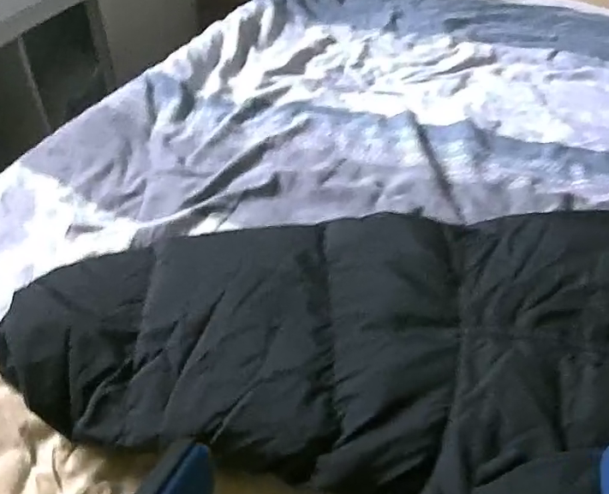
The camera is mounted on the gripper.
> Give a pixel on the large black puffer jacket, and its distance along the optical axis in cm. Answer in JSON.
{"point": [528, 344], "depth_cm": 31.5}
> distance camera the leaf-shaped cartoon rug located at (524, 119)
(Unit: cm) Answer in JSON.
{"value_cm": null}
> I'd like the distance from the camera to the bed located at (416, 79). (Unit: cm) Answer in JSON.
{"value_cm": 73.2}
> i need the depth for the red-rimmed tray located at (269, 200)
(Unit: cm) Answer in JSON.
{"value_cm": null}
